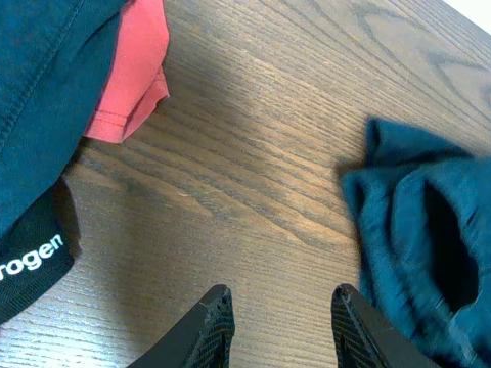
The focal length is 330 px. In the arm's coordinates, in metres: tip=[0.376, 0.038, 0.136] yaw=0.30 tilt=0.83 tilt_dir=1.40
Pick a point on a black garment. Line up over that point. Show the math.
Black garment: at (26, 264)
Spot straight below the gripper: (185, 283)
Error right in the image ≈ -0.084 m
Error up in the image ≈ 0.010 m
Image right, in the arm's axes = (cos(yaw), sin(yaw)) = (cos(0.30), sin(0.30)) = (0.955, 0.296)
Image up, in the arm's axes = (-sin(yaw), cos(yaw)) = (-0.296, 0.955)
Move = error right × image right + error up × image up = -0.084 × (0.955, 0.296) + 0.010 × (-0.296, 0.955) = (-0.083, -0.015) m
Goal = tip + move = (0.376, 0.038) + (-0.083, -0.015) = (0.293, 0.023) m
Distance to move = √((-0.083)² + (-0.015)²) = 0.084 m
Lined up already (within 0.02 m)? 0.084 ≥ 0.02, so no
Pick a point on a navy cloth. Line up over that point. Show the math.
Navy cloth: at (452, 214)
Spot straight below the gripper: (185, 283)
Error right in the image ≈ 0.236 m
Error up in the image ≈ 0.063 m
Image right, in the arm's axes = (cos(yaw), sin(yaw)) = (cos(0.30), sin(0.30)) = (0.955, 0.296)
Image up, in the arm's axes = (-sin(yaw), cos(yaw)) = (-0.296, 0.955)
Move = error right × image right + error up × image up = 0.236 × (0.955, 0.296) + 0.063 × (-0.296, 0.955) = (0.207, 0.130) m
Goal = tip + move = (0.376, 0.038) + (0.207, 0.130) = (0.583, 0.168) m
Distance to move = √(0.207² + 0.130²) = 0.244 m
Lined up already (within 0.02 m)? 0.244 ≥ 0.02, so no
